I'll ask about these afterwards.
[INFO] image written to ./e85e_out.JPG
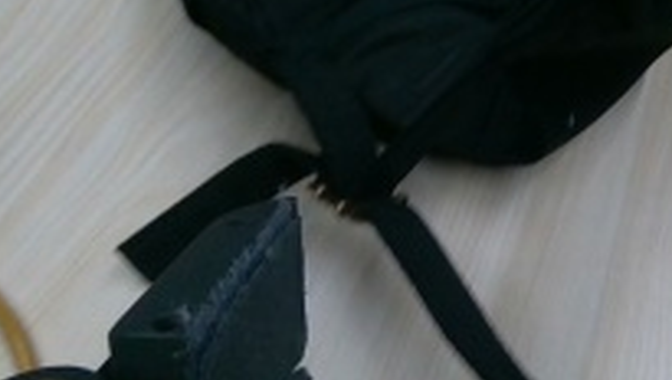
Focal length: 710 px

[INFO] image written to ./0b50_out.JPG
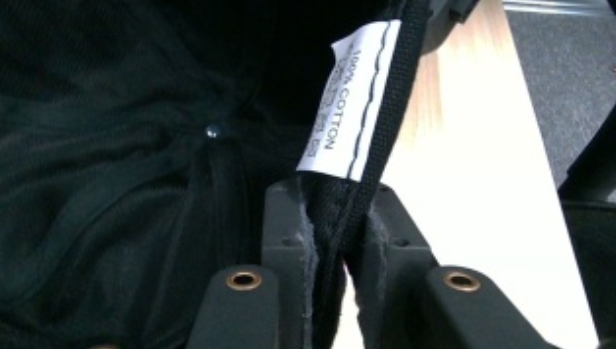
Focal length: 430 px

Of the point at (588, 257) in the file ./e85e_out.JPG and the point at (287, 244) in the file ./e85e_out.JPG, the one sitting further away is the point at (588, 257) in the file ./e85e_out.JPG.
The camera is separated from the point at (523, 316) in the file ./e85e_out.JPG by 203mm.
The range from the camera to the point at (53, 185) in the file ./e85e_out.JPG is 251mm.
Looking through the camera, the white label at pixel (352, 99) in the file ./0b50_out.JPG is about 92mm away.
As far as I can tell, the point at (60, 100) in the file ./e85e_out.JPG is 271mm from the camera.
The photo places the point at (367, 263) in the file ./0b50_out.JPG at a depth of 85mm.
